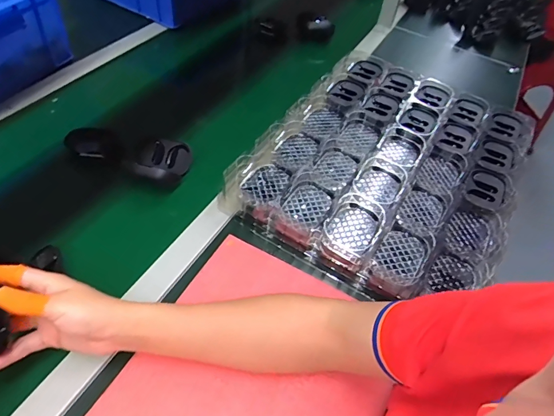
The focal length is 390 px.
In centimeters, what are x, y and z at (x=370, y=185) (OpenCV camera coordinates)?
(14.6, -3.5, 61.6)

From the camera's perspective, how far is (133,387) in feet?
1.368

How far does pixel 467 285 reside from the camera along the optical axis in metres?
0.519

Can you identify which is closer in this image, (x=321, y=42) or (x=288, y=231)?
(x=288, y=231)

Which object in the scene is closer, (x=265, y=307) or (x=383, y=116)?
(x=265, y=307)

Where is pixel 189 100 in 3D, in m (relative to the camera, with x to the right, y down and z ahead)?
(-0.251, -0.309, 1.127)

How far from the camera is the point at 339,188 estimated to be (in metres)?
0.604

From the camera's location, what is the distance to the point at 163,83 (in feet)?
3.450

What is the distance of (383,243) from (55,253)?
42.8 cm

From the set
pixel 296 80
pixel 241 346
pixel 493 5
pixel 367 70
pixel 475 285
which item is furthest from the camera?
pixel 493 5

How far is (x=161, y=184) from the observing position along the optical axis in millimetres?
599

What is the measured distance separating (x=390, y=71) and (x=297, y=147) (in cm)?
33.1

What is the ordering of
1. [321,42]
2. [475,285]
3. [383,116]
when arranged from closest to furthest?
1. [475,285]
2. [383,116]
3. [321,42]

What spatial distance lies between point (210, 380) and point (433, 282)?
1.005 ft

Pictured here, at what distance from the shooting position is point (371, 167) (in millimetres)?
638

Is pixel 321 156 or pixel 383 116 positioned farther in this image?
pixel 383 116

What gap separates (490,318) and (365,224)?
0.954 ft

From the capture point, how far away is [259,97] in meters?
1.170

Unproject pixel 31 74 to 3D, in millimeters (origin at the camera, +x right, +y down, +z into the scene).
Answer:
(-455, -248, 725)

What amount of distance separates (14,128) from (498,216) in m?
0.819

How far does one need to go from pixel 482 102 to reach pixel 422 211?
0.365m

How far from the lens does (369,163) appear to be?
25.26 inches

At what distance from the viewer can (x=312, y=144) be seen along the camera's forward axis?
670 millimetres
